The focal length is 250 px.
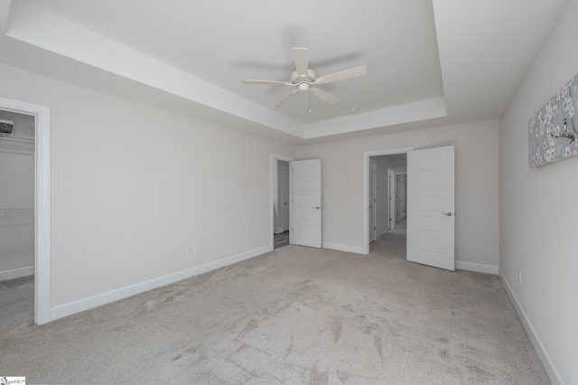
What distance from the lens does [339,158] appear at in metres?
5.45

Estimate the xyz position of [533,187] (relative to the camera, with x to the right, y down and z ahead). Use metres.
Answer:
(2.17, -0.04, 2.21)

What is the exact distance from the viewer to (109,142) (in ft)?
9.53

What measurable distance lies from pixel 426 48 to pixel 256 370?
318cm

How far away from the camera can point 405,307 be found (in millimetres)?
2725

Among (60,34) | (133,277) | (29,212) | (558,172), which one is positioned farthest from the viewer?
(29,212)

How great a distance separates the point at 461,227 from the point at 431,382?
325 cm

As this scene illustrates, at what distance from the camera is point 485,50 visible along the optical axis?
2010 millimetres

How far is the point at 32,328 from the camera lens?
2.32 metres

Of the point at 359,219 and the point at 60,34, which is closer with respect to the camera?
the point at 60,34

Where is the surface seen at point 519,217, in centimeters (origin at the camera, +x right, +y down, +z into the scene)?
(244, 26, 262)

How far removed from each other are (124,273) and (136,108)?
205 cm

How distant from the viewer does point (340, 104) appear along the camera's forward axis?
13.1 feet

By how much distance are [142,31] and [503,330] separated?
14.0 feet

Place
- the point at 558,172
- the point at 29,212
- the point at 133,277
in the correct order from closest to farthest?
the point at 558,172, the point at 133,277, the point at 29,212

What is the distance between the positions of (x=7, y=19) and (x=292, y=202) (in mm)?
5013

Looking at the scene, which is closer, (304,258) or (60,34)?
(60,34)

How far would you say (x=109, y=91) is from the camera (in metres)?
2.82

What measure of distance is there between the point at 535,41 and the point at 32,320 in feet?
16.7

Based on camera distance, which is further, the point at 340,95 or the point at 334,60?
the point at 340,95

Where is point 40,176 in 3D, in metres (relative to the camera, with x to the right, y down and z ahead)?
(-2.42, -0.15, 2.42)

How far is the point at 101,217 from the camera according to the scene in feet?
9.36

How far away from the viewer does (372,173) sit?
20.6ft
